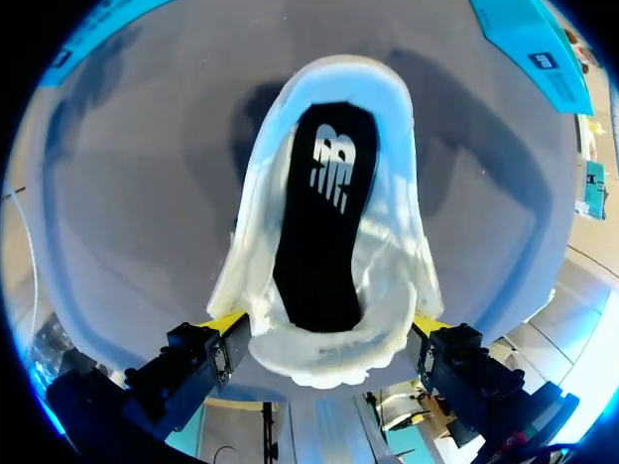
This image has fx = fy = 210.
Q: Estimate the camera's range to point (158,231). (in m) Reply in plain English.
A: Looks like 0.18 metres.
Q: Is point (189,315) farther from the camera than point (446,109)? Return a boolean.
A: True
Q: I want to know how far point (158,229) is from the camera. (in m) Reply in plain English.
A: Roughly 0.18 metres.
Q: Is it point (257,97) or point (439,167) that's closer to the camera? Reply in plain English.
A: Point (257,97), it seems.
Q: What's the camera's distance to point (459,208), in m? Reply in plain English.
A: The depth is 0.20 metres.
